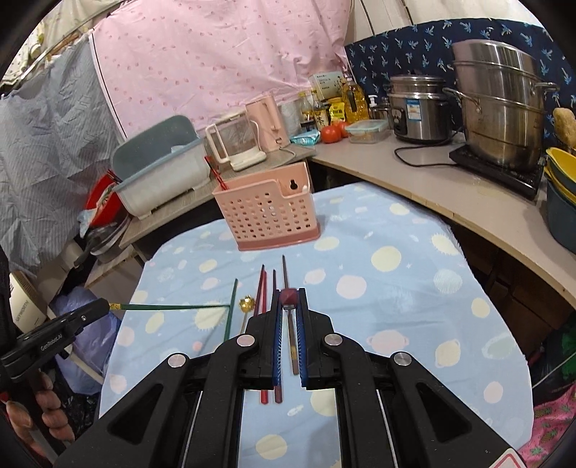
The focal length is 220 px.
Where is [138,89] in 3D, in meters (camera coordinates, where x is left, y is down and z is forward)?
(0.683, -0.691, 0.651)

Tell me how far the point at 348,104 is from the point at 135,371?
45.99 inches

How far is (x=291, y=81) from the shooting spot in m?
0.969

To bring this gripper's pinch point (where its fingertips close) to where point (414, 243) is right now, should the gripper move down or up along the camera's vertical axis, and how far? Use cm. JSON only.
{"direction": "up", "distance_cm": 3.4}

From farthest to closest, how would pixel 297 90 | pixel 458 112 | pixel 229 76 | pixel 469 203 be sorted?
pixel 297 90 > pixel 229 76 > pixel 458 112 > pixel 469 203

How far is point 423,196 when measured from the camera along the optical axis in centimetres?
40.7

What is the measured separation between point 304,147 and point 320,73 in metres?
0.616

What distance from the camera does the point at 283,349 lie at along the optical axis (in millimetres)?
274

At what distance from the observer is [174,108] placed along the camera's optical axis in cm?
78.3

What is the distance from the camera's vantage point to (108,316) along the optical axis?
780mm

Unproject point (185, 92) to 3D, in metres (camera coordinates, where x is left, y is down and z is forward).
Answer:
(0.475, -0.682, 0.767)

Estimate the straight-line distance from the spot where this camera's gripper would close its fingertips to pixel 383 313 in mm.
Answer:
202

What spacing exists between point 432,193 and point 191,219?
0.748 m

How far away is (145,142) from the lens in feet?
2.442

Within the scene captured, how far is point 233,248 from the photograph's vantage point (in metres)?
0.502

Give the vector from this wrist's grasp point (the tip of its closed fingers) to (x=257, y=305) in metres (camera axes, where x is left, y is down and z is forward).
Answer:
(0.052, 0.065, 0.218)

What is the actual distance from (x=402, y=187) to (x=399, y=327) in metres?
0.340

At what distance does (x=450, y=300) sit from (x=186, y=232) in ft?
2.301

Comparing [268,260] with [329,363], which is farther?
[268,260]

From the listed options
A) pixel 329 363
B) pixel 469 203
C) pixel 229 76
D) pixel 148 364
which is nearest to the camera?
pixel 329 363

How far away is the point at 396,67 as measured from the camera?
0.745 metres

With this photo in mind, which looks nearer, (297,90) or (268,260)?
(268,260)

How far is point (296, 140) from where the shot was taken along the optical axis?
96.1 centimetres

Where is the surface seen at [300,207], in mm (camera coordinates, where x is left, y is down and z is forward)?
(-19, -64, 414)

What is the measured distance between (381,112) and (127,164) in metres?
1.189

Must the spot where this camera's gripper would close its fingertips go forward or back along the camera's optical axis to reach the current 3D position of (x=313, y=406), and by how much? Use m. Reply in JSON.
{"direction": "forward", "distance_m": 0.072}

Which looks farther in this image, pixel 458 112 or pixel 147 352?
pixel 458 112
